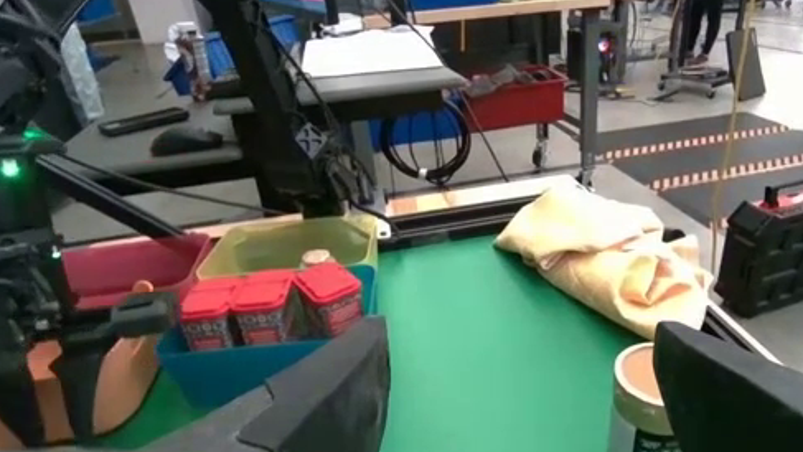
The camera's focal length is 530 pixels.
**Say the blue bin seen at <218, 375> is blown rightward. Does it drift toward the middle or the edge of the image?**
The middle.

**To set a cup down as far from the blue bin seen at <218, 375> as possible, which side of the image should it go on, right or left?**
Right.

